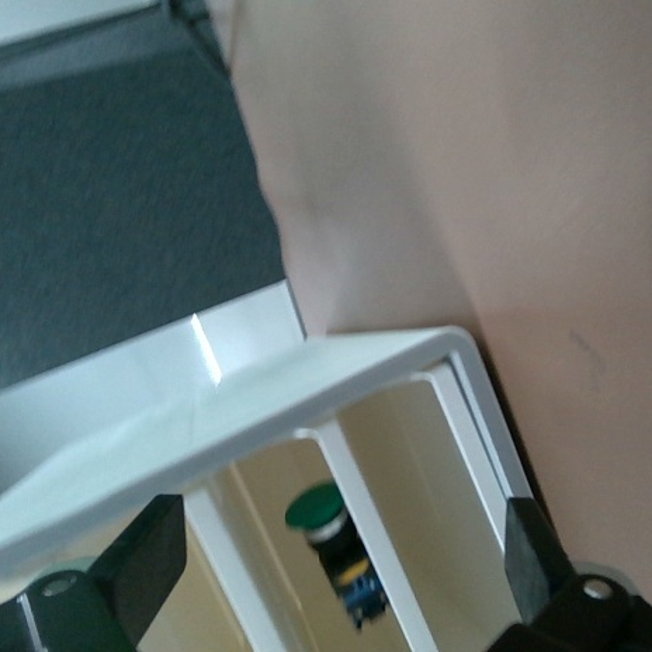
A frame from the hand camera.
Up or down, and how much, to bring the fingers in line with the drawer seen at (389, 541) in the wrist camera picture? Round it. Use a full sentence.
In the gripper's frame, the drawer seen at (389, 541)'s up/down displacement from the approach line is 5 cm down.
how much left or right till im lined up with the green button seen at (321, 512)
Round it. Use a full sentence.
Measured sideways from the fingers, the position of the green button seen at (321, 512) is 2 cm left.
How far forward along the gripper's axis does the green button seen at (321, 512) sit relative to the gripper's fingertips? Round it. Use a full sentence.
The axial distance from the jaws to the green button seen at (321, 512) is 13 cm.
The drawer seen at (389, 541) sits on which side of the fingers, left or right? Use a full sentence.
Relative to the end effector, the drawer seen at (389, 541) falls on the right.
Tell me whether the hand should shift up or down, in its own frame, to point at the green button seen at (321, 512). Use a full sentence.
In the gripper's frame, pointing straight at the green button seen at (321, 512) requires the gripper to move down.
